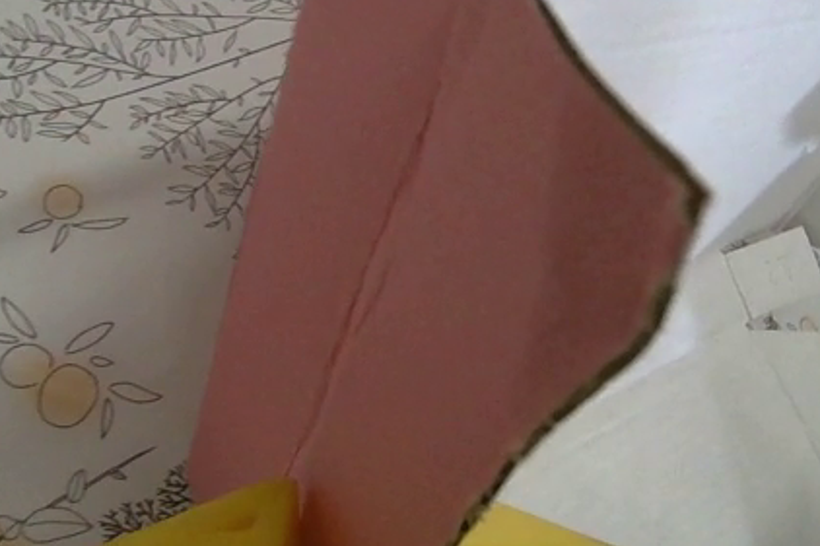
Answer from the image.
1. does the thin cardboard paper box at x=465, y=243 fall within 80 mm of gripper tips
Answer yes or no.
Yes.
